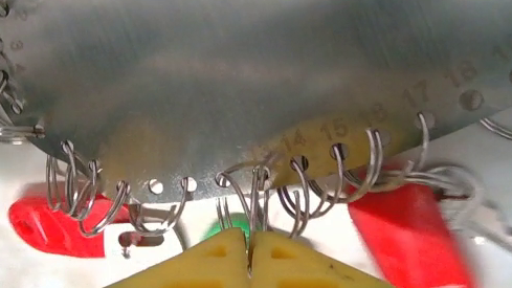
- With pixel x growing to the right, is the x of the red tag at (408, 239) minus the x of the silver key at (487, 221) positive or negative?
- negative
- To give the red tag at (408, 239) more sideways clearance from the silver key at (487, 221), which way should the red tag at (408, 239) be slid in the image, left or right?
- left
